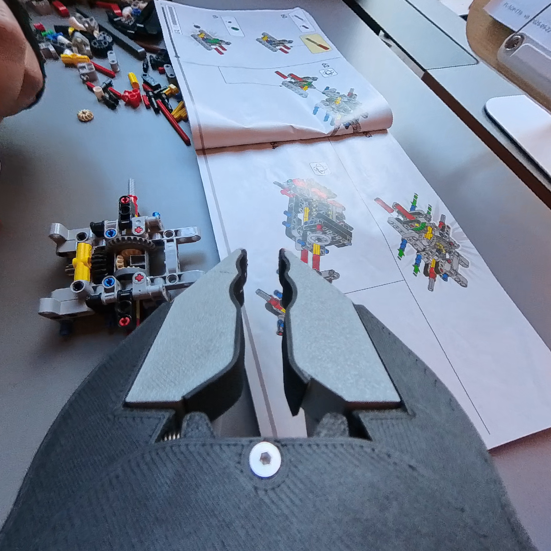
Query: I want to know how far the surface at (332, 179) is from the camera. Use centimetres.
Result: 23.0 cm
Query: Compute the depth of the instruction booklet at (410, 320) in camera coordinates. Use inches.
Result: 7.1 in
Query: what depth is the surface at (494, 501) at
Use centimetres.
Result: 5.0 cm
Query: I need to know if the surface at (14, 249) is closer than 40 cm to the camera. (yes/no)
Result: Yes
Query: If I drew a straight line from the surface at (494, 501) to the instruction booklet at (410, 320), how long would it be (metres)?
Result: 0.140 m
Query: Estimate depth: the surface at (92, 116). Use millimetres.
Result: 231 mm
